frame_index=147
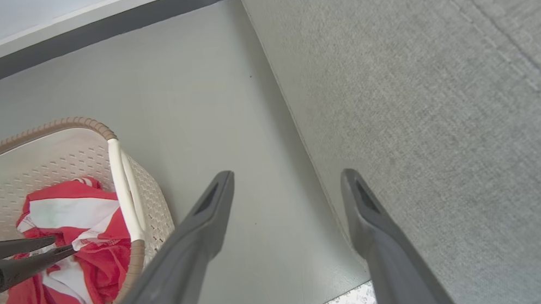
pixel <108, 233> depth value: 321 mm
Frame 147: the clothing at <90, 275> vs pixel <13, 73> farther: Pixel <13, 73>
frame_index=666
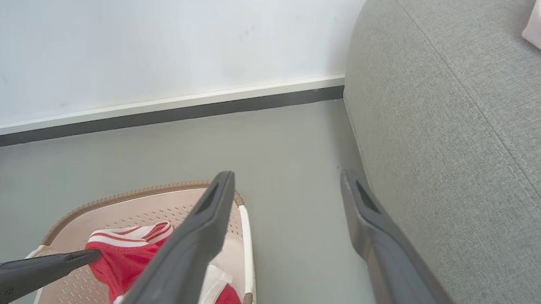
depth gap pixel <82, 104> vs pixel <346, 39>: 114 mm
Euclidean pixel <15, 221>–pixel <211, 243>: 775 mm
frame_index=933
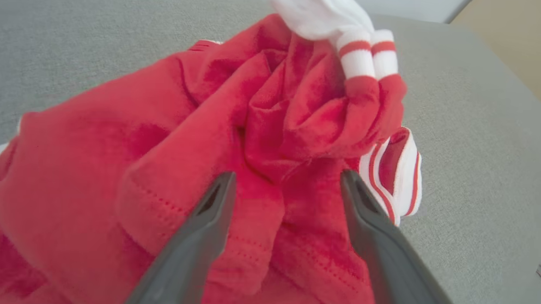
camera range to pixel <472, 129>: 359 mm
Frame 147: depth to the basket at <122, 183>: 258 mm
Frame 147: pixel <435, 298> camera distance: 57 mm
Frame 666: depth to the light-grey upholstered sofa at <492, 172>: 175 mm
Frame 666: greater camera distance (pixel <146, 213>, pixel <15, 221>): Pixel <15, 221>
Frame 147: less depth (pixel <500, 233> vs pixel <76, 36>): Pixel <500, 233>
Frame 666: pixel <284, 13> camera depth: 543 mm
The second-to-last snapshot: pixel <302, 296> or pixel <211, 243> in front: Pixel <211, 243>
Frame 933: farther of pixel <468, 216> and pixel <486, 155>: Pixel <486, 155>
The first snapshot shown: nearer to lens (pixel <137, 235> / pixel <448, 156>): Pixel <448, 156>
